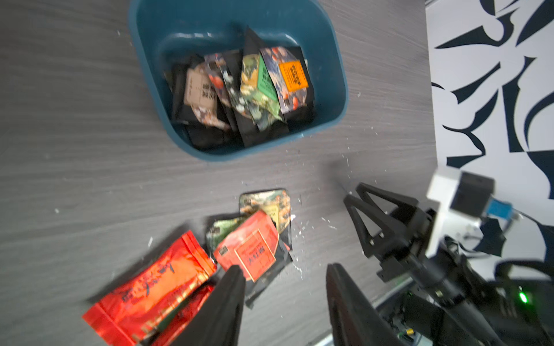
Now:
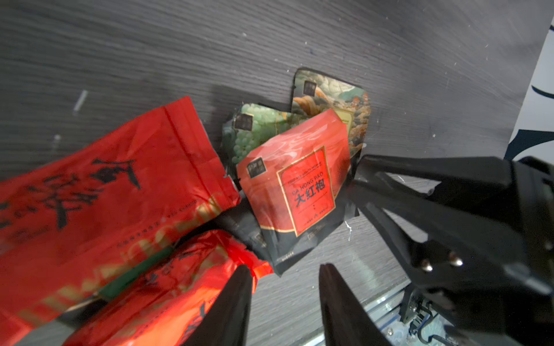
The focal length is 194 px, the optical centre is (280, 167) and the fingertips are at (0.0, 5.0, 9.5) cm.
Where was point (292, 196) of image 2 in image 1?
[245, 260]
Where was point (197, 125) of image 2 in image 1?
[194, 241]
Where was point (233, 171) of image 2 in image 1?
[212, 255]
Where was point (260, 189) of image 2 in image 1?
[227, 260]
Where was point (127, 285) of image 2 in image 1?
[170, 321]
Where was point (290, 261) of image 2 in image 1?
[253, 297]
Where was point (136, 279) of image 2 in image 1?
[174, 317]
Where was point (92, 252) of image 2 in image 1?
[158, 304]
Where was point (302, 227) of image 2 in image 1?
[256, 275]
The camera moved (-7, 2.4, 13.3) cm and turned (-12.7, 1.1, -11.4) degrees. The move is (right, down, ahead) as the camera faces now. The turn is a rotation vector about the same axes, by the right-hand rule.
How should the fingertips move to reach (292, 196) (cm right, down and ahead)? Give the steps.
Match in image 1: (245, 260)
Lens distortion: small
Corrected for the turn = (245, 260) rotated by (12.7, -1.1, 11.4) degrees = (231, 204)
Shift in x = 231 - 292 = -61 px
Pixels from centre = 231 - 280 = -49 px
Depth = (focal length · move right - pixels from centre · move ahead) / shift = (194 · (-7) - (-49) · 13.3) / (-61) = (-1358 - (-651.7)) / (-61) = -706.3 / (-61) = 11.6 cm
Right of the camera = (x - centre x) · depth / focal length = (292 - 280) · 11.6 / 194 = 0.7 cm
Down from the camera = (y - centre y) · depth / focal length = (196 - 167) · 11.6 / 194 = 1.7 cm
From the fingertips = (right, down, depth) - fingertips = (0.7, 1.7, 11.6) - (0.0, 5.0, 9.5) = (0.7, -3.3, 2.1) cm
Is that point where the fingertips would close? no
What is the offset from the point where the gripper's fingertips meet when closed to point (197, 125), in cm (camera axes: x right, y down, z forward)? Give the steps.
Match in image 1: (194, 241)
Lens distortion: small, but non-square pixels can throw off triangulation
Depth ≈ 8.6 cm
Right of the camera ≈ -3.7 cm
Down from the camera ≈ -1.7 cm
From the fingertips = (right, down, depth) - fingertips = (-3.7, -1.7, 8.6) - (0.0, 5.0, 9.5) = (-3.7, -6.7, -0.9) cm
Is that point where the fingertips would close? no
